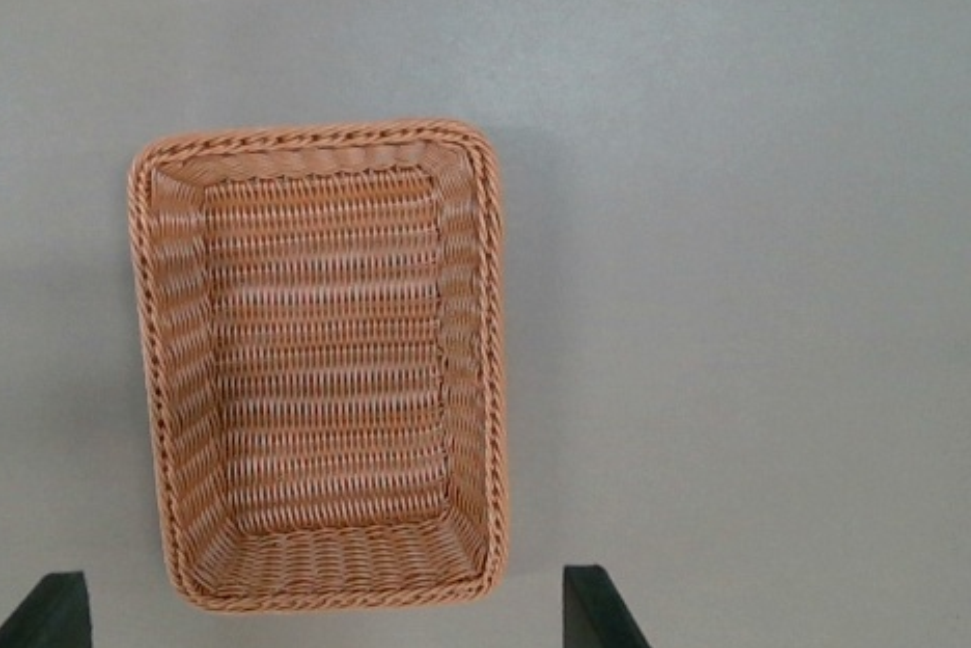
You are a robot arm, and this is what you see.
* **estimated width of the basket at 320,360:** 24.1 centimeters
